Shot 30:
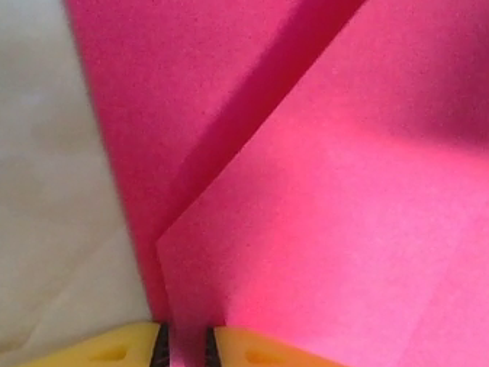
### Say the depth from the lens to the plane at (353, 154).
9.2 cm

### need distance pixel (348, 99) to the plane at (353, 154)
1.0 cm

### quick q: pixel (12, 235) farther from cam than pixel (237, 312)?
no

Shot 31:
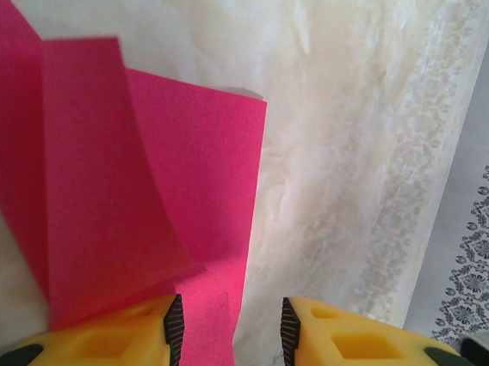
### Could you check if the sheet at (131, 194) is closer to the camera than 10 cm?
yes

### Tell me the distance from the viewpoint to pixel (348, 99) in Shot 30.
8.7 cm

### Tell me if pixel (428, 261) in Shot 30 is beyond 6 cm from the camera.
yes

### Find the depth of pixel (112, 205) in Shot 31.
7.1 cm

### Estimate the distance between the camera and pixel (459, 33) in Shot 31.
31.0 cm

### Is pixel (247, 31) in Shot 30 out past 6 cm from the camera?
yes

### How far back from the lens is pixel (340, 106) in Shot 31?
15.1 cm

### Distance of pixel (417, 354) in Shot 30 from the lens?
12.9 cm

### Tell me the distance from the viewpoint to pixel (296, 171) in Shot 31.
13.5 cm

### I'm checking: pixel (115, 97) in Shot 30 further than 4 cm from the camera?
yes

